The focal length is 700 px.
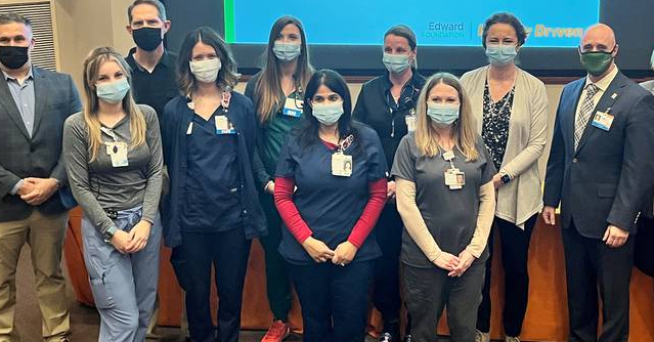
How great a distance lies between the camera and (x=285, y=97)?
337 centimetres

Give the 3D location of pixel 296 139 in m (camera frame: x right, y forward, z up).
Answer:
(-0.13, 3.02, 0.13)

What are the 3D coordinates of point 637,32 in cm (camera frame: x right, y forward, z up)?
(220, 486, 98)

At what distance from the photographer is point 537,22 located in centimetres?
504

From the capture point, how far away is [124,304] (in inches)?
117

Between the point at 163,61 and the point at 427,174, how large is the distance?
1475 millimetres

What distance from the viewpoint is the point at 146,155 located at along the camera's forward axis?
9.79 ft

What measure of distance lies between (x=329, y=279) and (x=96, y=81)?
1.28m

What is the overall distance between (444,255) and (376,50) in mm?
2715

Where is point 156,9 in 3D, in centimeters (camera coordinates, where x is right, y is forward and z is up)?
(-82, 338, 78)

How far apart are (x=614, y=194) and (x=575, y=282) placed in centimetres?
51

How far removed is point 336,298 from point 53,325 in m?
1.54

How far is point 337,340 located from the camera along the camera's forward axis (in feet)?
10.1

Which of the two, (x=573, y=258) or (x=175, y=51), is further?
(x=175, y=51)

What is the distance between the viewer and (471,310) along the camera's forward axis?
296 cm

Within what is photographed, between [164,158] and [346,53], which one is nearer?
[164,158]

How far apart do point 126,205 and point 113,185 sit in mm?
98

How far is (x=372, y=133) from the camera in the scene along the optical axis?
9.91 ft

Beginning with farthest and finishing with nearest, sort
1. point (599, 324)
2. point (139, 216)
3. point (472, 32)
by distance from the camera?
point (472, 32)
point (599, 324)
point (139, 216)

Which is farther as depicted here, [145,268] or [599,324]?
[599,324]

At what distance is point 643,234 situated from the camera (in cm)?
325

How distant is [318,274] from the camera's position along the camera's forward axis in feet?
9.88

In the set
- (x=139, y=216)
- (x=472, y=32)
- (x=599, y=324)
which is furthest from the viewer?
(x=472, y=32)
